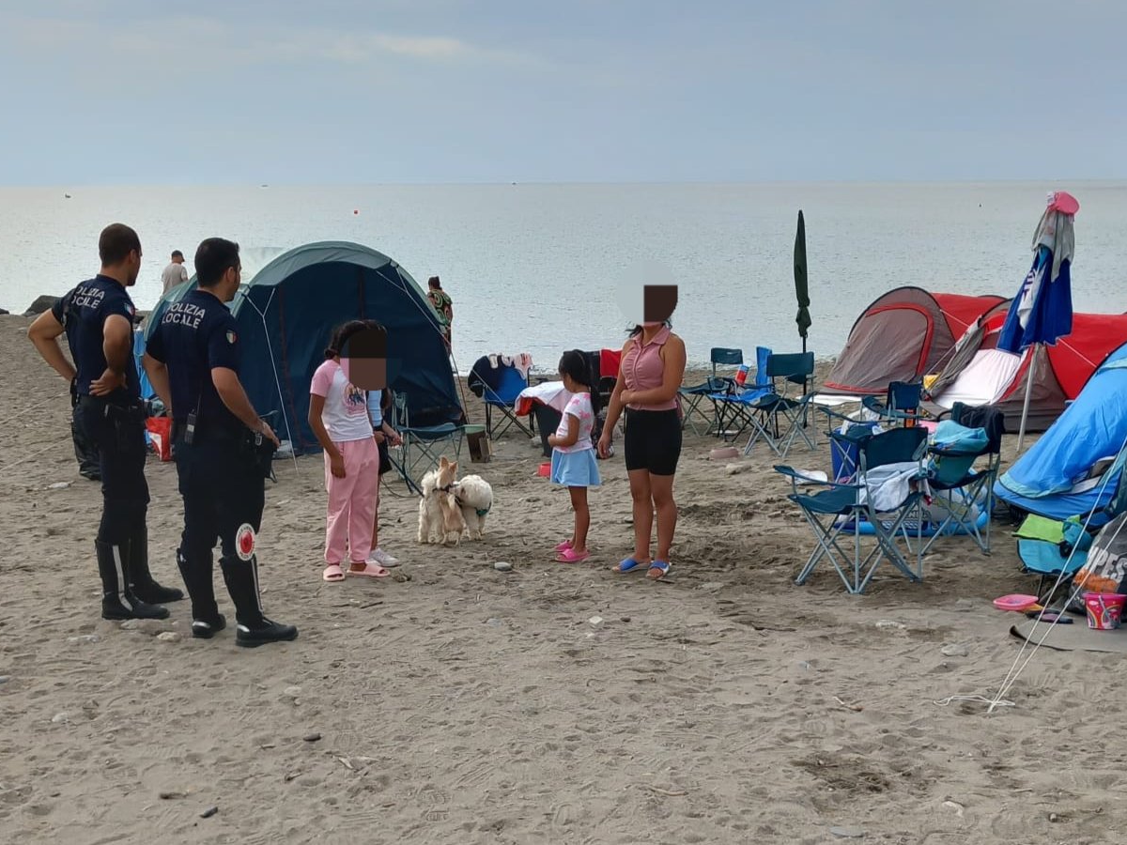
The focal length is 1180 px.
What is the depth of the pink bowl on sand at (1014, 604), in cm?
588.3
